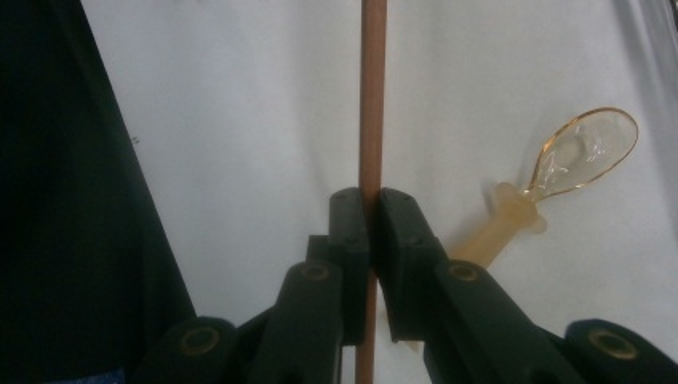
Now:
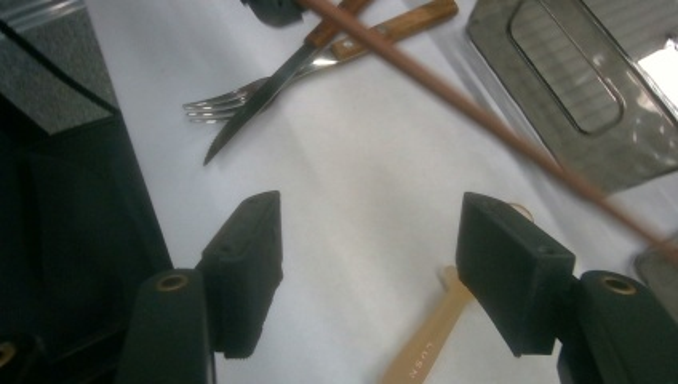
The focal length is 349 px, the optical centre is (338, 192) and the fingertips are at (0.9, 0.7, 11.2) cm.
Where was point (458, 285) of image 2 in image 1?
[512, 206]
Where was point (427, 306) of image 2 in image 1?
[464, 227]
